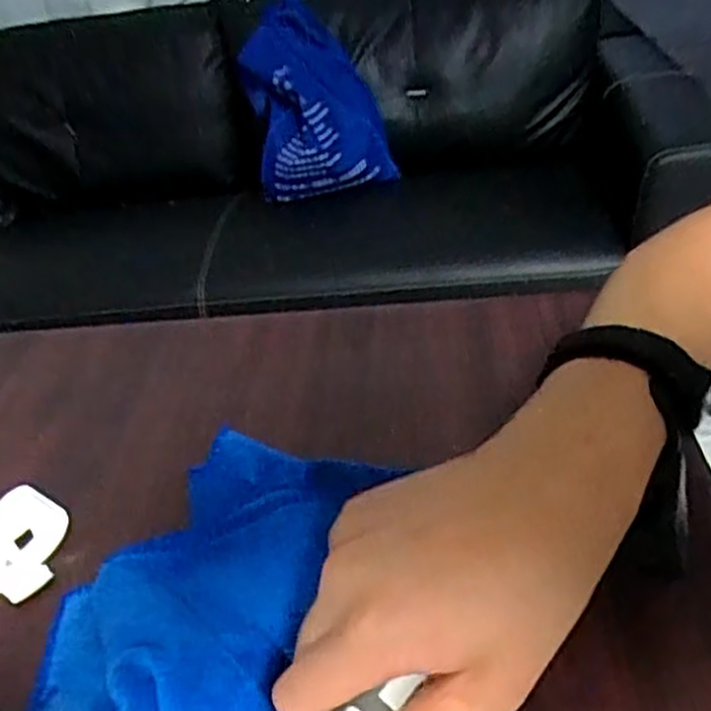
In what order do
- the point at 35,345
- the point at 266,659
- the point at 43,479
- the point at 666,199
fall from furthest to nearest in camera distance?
the point at 666,199 > the point at 35,345 > the point at 43,479 > the point at 266,659

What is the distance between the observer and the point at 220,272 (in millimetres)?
1434

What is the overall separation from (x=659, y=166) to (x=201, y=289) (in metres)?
0.856

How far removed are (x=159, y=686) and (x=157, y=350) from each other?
12.95 inches

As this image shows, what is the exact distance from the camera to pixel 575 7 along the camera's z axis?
182.6 centimetres

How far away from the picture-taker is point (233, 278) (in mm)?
1442

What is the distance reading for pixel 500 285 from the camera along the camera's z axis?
137.7cm

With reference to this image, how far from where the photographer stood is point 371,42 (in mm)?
1683

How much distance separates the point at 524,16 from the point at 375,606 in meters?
1.862

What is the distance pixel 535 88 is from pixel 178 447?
1557 mm

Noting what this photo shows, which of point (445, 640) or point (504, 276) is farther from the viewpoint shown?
point (504, 276)

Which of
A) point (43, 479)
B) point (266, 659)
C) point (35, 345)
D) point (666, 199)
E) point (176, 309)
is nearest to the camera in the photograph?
point (266, 659)

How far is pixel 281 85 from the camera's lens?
1509 mm

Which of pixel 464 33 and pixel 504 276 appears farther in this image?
pixel 464 33

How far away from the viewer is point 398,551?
9.19 inches

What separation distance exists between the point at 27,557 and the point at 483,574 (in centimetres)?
28.5

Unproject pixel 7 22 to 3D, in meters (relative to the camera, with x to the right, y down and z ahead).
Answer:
(-0.839, -0.803, 1.830)

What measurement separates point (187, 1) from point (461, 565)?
186.6 centimetres

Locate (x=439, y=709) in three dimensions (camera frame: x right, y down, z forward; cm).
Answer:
(2.5, 10.6, 22.4)

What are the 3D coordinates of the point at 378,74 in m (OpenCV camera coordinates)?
(0.050, -0.614, 1.649)

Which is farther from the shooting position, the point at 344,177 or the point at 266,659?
the point at 344,177

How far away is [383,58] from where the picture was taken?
168.3cm

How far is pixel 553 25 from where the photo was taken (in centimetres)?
179.9
